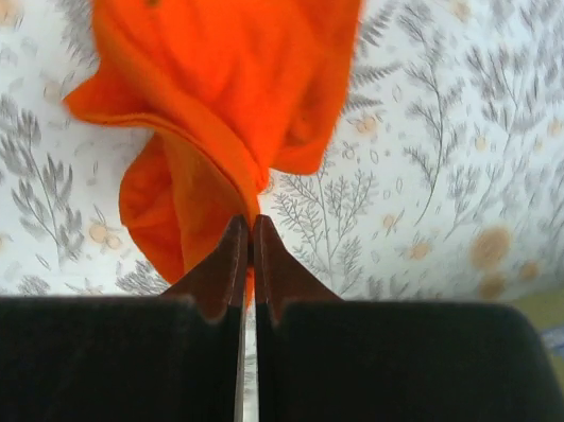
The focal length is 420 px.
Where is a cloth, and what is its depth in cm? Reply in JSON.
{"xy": [226, 11], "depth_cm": 21.1}
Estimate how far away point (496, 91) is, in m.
0.296
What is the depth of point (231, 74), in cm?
22.0
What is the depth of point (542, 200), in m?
0.338
